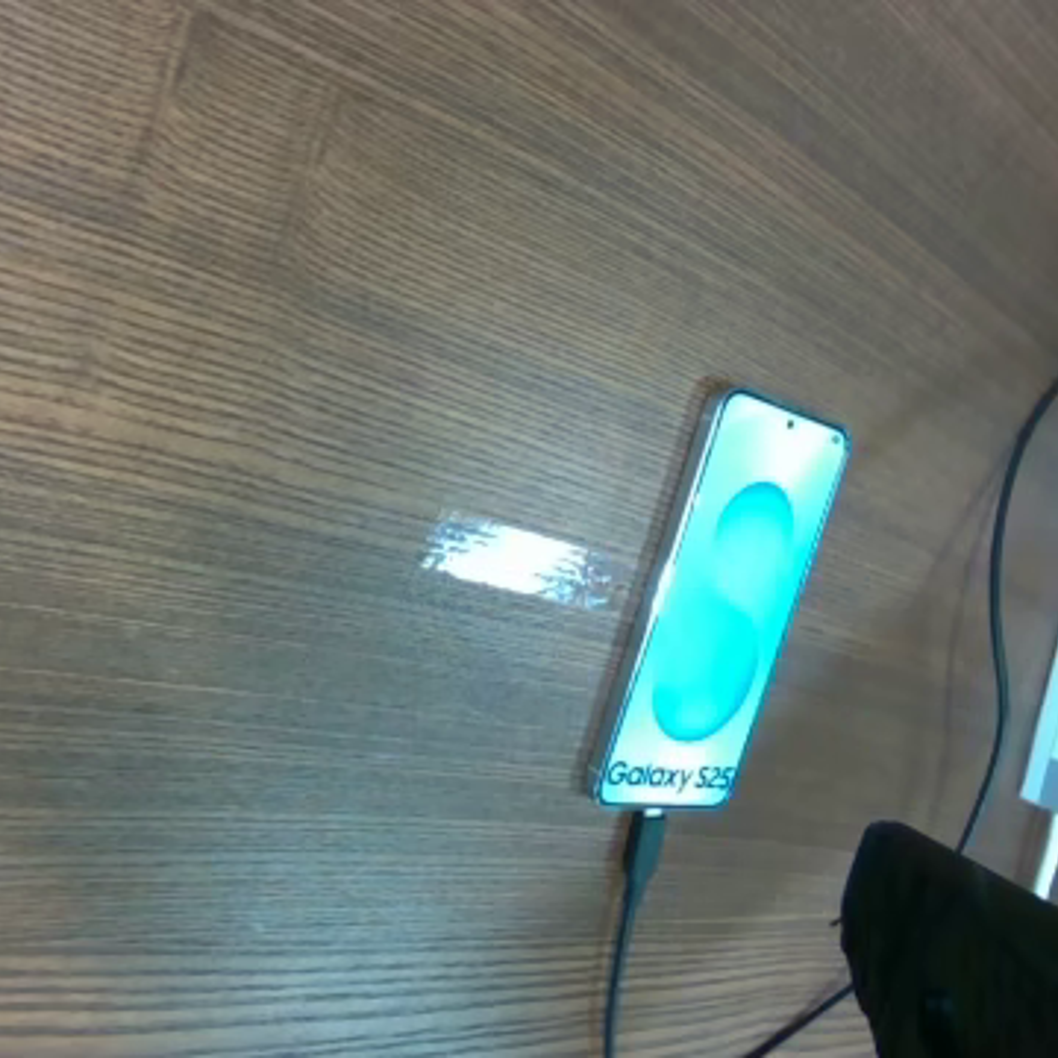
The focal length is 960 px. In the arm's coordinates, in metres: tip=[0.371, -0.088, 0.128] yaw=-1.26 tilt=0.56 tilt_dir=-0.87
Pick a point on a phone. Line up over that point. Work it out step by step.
Phone: pixel (768, 454)
Spot straight below the gripper: (77, 540)
Gap right in the image ≈ 0.220 m
Gap up in the image ≈ 0.005 m
Image right, in the arm's axes = (cos(yaw), sin(yaw)) = (cos(-1.26), sin(-1.26)) = (0.306, -0.952)
Image up, in the arm's axes = (-sin(yaw), cos(yaw)) = (0.952, 0.306)
Move = gap right × image right + gap up × image up = 0.220 × (0.306, -0.952) + 0.005 × (0.952, 0.306) = (0.072, -0.208) m
Target = tip + move = (0.371, -0.088) + (0.072, -0.208) = (0.443, -0.296) m
Length of the move = √(0.072² + (-0.208)²) = 0.220 m
Lined up already (within 0.02 m)? 0.220 ≥ 0.02, so no
